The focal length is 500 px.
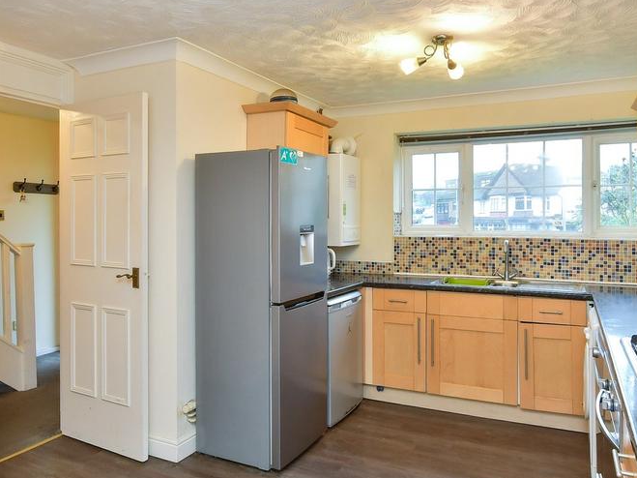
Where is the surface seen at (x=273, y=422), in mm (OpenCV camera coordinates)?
(-245, 1006, 2765)

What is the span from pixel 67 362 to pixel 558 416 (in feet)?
10.6

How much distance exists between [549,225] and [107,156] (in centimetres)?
320

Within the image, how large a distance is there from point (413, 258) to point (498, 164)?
105 centimetres

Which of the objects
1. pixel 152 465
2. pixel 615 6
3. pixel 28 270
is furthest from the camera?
pixel 28 270

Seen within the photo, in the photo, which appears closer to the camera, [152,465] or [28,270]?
[152,465]

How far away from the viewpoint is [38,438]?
3.22 m

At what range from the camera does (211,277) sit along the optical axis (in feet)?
9.62

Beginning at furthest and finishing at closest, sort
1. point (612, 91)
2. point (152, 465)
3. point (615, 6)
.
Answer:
1. point (612, 91)
2. point (152, 465)
3. point (615, 6)

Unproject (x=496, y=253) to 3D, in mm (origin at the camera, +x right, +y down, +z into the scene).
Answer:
(1434, 111, 3928)

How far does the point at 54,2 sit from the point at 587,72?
3158 millimetres

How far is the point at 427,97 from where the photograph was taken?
3.95 meters

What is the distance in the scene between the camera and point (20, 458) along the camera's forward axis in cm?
297

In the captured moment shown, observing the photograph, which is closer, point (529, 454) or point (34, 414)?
point (529, 454)

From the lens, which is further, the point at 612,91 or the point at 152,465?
the point at 612,91

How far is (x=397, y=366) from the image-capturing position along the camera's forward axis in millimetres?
3775

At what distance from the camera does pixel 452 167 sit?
4.16 metres

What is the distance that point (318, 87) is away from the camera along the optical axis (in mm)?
3731

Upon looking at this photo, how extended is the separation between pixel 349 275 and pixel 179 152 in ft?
6.53

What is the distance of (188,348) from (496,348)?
2061mm

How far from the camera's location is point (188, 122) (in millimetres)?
2951

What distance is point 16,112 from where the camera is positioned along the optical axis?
4.67m

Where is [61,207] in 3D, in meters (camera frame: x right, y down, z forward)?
(-1.63, -0.20, 3.21)
